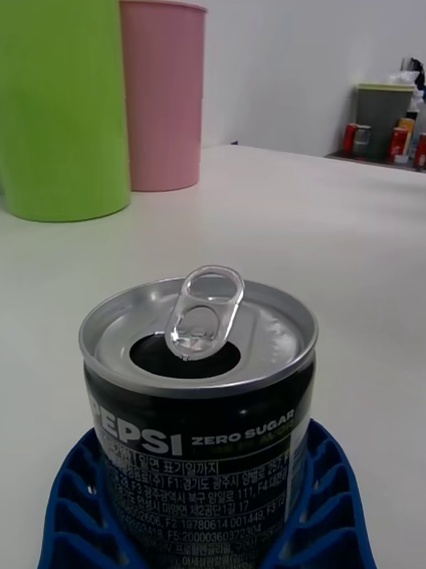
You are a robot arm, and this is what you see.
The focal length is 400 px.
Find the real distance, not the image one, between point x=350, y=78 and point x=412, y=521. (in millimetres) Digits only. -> 1502
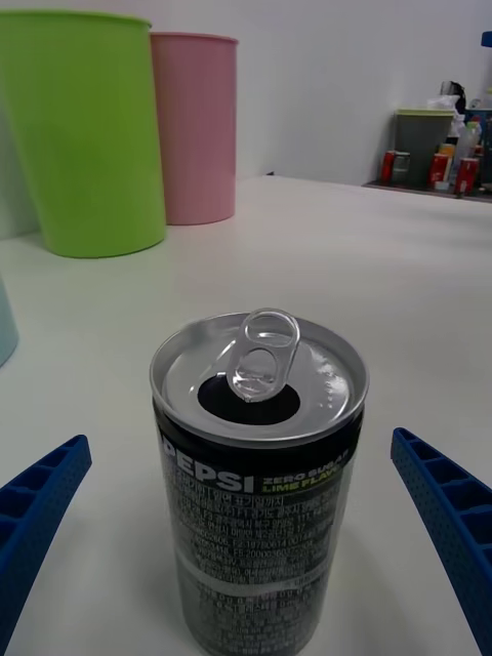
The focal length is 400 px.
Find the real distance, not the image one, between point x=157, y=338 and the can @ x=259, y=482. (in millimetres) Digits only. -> 235
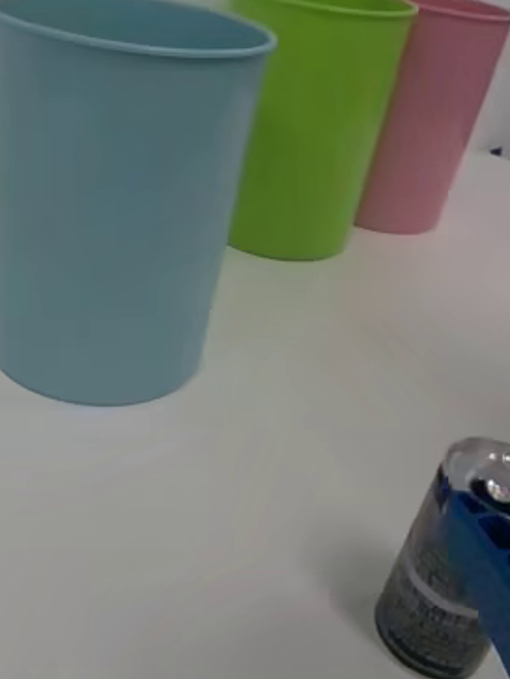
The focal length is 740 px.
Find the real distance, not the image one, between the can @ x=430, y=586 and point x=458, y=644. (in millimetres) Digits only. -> 32
